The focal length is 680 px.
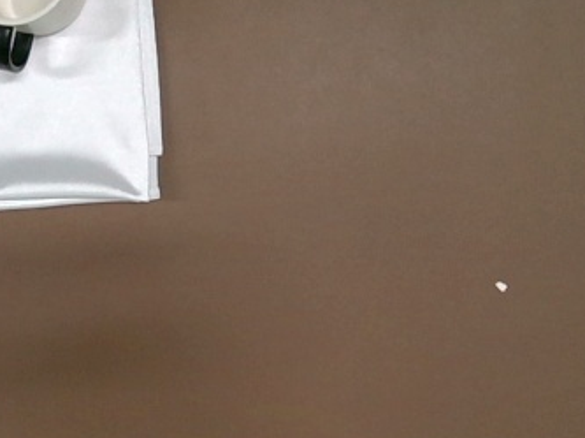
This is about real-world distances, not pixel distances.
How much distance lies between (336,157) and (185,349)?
221 millimetres

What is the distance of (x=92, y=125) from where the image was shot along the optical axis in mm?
577

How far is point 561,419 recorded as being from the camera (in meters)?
0.66

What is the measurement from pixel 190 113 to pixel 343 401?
29.9 cm

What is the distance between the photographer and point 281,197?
2.010ft

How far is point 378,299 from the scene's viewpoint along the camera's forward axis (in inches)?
24.86

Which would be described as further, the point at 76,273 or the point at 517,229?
the point at 517,229

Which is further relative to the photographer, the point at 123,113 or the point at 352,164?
the point at 352,164

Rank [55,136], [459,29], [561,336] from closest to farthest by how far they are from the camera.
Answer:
[55,136] < [459,29] < [561,336]

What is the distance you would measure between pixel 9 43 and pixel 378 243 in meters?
0.36

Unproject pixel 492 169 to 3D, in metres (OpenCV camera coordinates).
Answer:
(0.176, -0.043, 0.630)

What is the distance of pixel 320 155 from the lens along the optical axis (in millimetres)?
613

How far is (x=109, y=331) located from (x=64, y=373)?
59mm

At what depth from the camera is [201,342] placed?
2.024 ft

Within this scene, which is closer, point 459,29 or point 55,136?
point 55,136

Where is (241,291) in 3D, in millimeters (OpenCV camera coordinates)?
(-47, 65, 617)

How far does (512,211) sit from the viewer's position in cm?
63.6

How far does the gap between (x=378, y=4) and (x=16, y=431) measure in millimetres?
507

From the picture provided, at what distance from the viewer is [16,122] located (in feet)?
1.88

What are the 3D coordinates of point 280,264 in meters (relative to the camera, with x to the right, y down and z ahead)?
(-0.012, 0.041, 0.618)

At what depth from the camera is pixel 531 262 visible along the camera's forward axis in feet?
2.11

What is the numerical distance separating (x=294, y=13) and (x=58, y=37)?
0.674 feet

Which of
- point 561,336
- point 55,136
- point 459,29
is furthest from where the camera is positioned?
point 561,336
